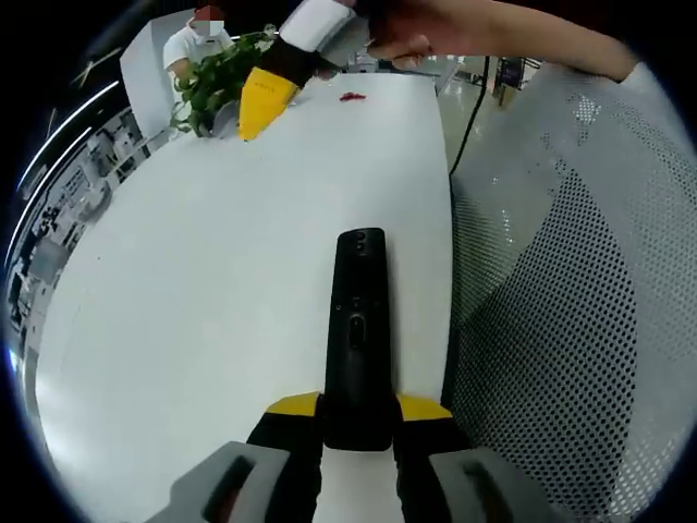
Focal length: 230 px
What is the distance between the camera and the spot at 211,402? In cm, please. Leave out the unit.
12.6
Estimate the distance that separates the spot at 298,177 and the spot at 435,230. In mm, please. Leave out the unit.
180
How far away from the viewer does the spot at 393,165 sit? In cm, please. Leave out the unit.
26.6
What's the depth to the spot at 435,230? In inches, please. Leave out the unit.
7.7
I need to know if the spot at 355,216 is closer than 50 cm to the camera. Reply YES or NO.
YES.
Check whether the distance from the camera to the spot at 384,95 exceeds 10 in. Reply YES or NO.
YES.
